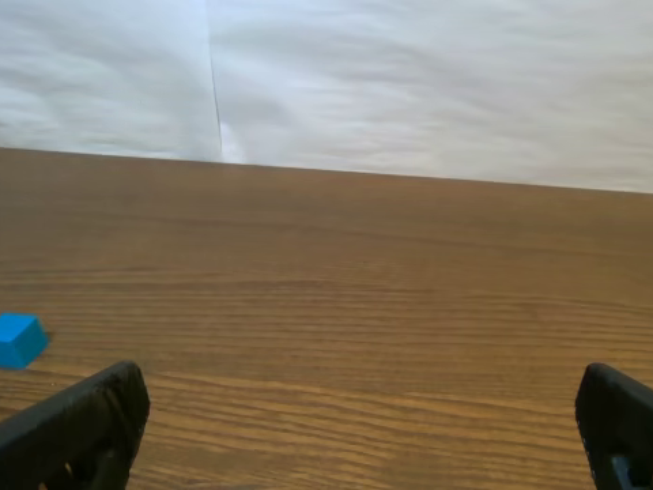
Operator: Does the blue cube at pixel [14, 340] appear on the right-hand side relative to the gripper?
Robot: Nope
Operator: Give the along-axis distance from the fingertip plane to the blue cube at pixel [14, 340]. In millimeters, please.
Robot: 159 mm
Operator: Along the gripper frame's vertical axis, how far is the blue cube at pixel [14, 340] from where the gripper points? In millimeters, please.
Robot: 125 mm down
